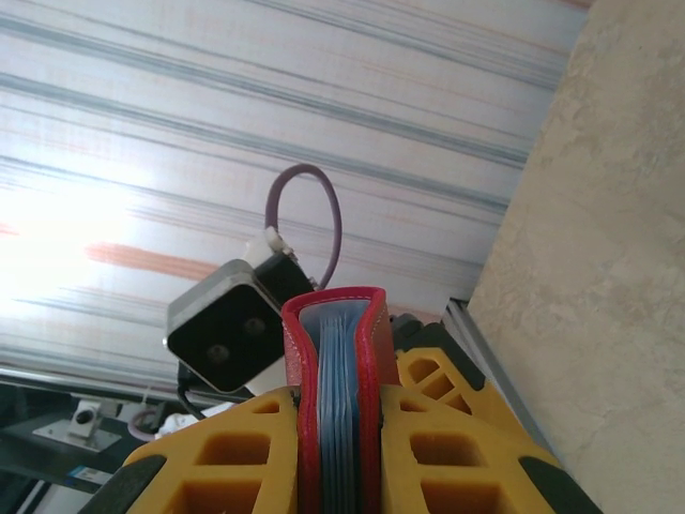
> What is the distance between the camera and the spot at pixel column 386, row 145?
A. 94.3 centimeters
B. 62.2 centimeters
B.
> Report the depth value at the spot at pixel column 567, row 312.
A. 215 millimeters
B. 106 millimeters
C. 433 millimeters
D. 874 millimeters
C.
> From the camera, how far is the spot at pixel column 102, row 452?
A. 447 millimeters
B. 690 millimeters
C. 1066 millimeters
B.
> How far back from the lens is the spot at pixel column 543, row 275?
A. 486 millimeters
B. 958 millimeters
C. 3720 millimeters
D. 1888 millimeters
A.
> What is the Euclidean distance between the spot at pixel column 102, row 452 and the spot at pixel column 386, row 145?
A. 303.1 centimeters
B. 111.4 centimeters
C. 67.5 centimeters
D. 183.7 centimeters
C.
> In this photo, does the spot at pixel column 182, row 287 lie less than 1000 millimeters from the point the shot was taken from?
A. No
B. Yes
B.
